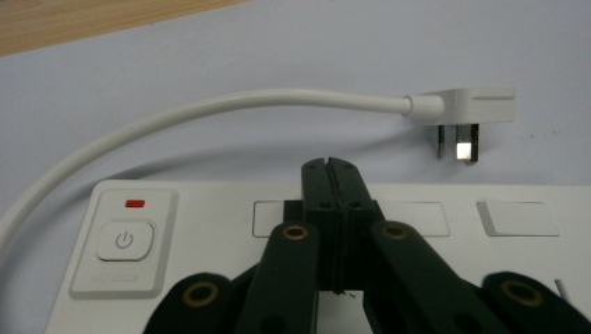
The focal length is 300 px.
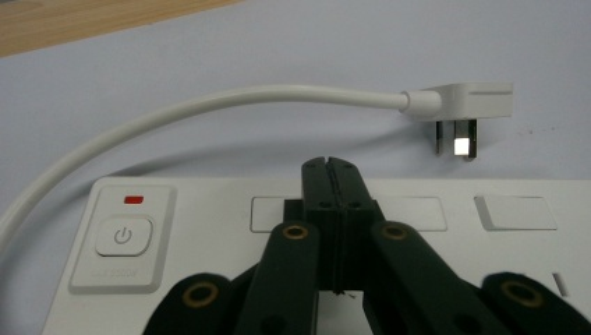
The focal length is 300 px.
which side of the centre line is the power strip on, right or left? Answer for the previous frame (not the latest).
Left
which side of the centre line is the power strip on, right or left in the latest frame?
Left
